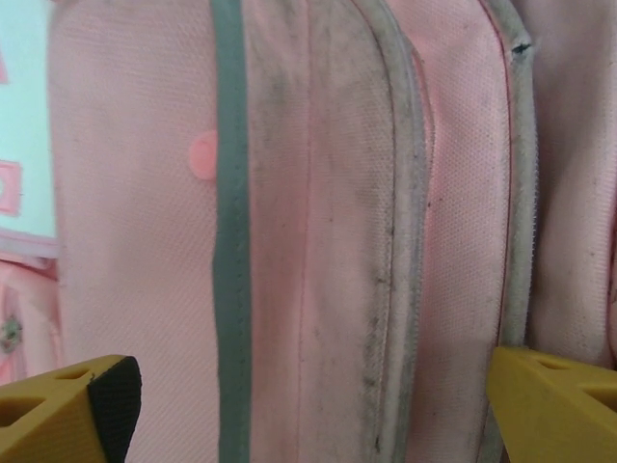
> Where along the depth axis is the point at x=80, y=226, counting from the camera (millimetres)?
I'd estimate 140 millimetres.
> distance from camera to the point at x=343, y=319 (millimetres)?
101 millimetres from the camera.
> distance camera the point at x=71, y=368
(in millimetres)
The depth is 82 millimetres.
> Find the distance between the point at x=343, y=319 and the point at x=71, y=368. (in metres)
About 0.065 metres.
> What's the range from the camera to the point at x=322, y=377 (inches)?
Roughly 4.3 inches from the viewpoint.
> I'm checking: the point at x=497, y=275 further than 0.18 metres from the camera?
nope
